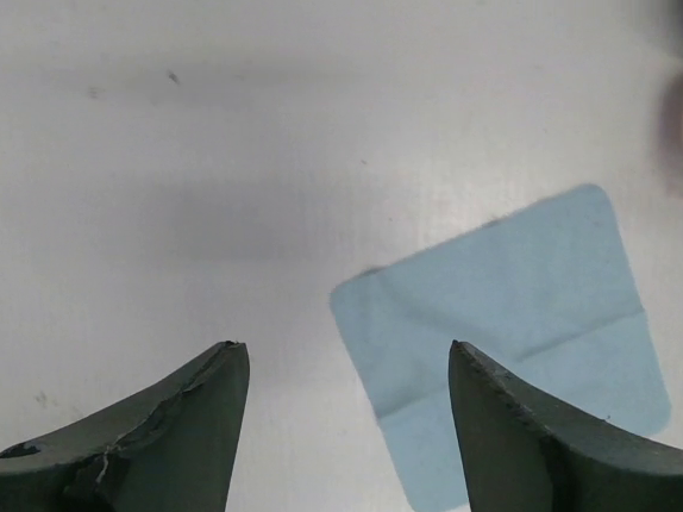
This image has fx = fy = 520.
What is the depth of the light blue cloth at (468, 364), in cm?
25.4
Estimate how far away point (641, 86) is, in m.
0.231
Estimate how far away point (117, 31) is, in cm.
21.4
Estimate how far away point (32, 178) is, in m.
0.226
